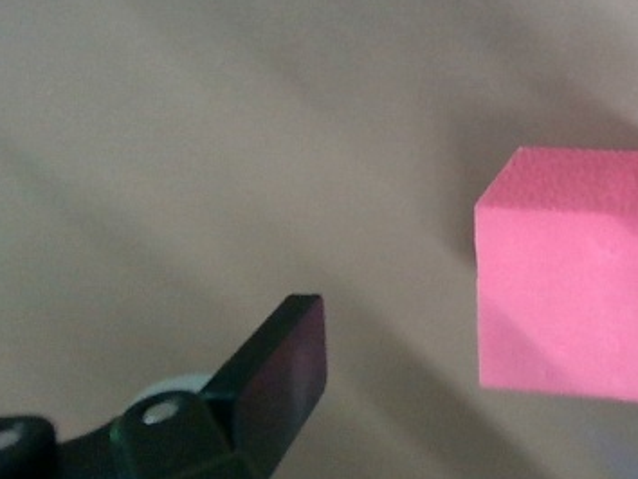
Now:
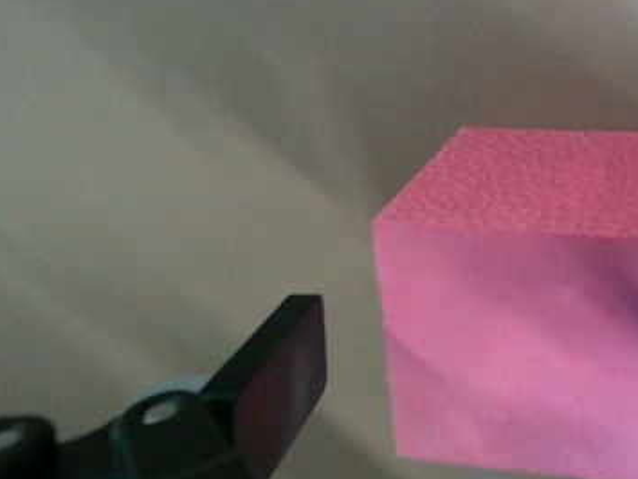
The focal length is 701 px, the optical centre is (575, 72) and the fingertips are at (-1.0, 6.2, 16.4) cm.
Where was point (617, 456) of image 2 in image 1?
out of view
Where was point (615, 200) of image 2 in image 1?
out of view
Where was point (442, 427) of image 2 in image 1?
[516, 362]
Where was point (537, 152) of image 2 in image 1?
[582, 163]
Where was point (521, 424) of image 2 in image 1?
[576, 357]
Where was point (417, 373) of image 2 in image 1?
[499, 321]
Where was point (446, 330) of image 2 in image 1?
[523, 287]
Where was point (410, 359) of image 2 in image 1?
[494, 310]
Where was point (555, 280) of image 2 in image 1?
[602, 249]
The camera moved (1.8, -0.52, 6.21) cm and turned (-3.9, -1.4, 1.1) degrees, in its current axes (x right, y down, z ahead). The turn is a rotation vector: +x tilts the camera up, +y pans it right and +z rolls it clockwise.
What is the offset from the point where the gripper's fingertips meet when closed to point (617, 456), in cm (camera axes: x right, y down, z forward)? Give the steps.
In image 1: out of view, so can't triangulate
Depth by eye ≈ 14.5 cm
Right of the camera = (x − centre x) × depth / focal length = (617 − 575) × 14.5 / 701 = 0.9 cm
Down from the camera = (y − centre y) × depth / focal length = (456 − 72) × 14.5 / 701 = 7.9 cm
From the fingertips = (right, down, depth) − fingertips = (0.9, 7.9, 14.5) − (-1.0, 6.2, 16.4) = (1.9, 1.7, -1.9) cm
Between the fingers? maybe
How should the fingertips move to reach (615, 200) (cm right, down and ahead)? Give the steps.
In image 1: out of view, so can't triangulate
Depth by eye ≈ 15.0 cm
Right of the camera = (x − centre x) × depth / focal length = (615 − 575) × 15.0 / 701 = 0.9 cm
Down from the camera = (y − centre y) × depth / focal length = (200 − 72) × 15.0 / 701 = 2.7 cm
From the fingertips = (right, down, depth) − fingertips = (0.9, 2.7, 15.0) − (-1.0, 6.2, 16.4) = (1.9, -3.5, -1.4) cm
Between the fingers? no
